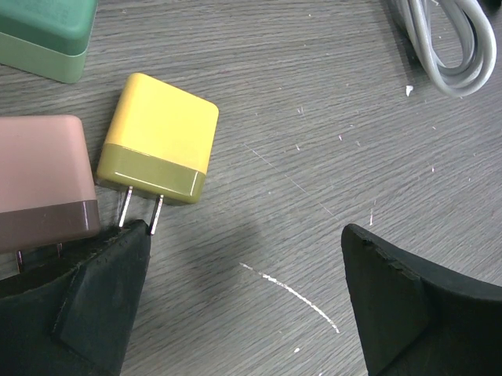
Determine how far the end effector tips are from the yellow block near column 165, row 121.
6 cm from the fingertips.
